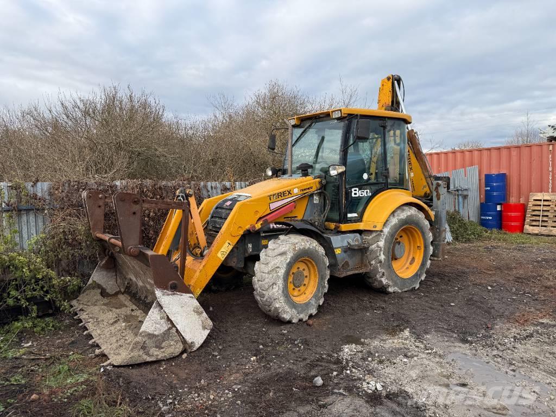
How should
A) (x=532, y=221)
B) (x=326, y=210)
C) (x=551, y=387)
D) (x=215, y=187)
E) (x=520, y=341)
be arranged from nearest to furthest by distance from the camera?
(x=551, y=387)
(x=520, y=341)
(x=326, y=210)
(x=215, y=187)
(x=532, y=221)

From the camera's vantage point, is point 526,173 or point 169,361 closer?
point 169,361

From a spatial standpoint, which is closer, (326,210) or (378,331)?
(378,331)

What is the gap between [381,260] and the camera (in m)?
5.22

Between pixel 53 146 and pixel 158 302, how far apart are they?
6.61 meters

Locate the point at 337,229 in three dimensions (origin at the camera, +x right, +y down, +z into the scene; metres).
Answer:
(0.78, 0.28, 5.25)

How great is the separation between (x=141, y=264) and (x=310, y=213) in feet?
7.27

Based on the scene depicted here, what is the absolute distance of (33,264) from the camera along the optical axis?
4625 millimetres

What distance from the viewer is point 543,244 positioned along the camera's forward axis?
9.55 metres

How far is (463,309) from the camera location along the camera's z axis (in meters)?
5.06

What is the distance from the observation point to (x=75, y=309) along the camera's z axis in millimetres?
4703

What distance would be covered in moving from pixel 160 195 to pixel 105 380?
4.21 metres

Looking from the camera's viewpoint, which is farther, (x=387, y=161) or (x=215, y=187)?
(x=215, y=187)

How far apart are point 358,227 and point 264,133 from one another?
25.1 feet

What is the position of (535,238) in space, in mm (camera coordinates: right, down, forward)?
(6704, 772, 10500)

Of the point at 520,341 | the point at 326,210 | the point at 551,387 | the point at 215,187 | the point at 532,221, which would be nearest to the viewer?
the point at 551,387

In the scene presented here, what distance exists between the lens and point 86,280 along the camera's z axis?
6047 mm

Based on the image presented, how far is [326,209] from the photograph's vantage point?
5.36 m

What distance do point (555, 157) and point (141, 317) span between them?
11741 mm

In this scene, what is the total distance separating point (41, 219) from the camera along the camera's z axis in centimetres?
609

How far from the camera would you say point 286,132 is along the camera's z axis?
1207 cm

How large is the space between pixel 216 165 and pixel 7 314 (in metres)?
7.37

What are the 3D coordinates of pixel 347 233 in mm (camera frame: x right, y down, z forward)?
(912, 330, 5262)
